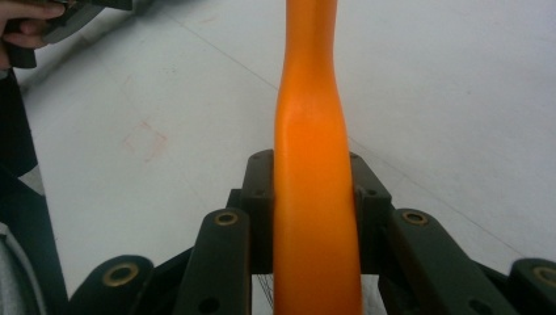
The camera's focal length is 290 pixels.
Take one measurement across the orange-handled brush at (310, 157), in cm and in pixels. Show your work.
Actual span: about 2.3 cm
Edge pixels: (274, 157), (349, 157)
Apparent span = 349 - 274 = 75 px
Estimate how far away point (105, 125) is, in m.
0.27
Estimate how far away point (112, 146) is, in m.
0.25
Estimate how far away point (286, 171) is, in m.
0.08
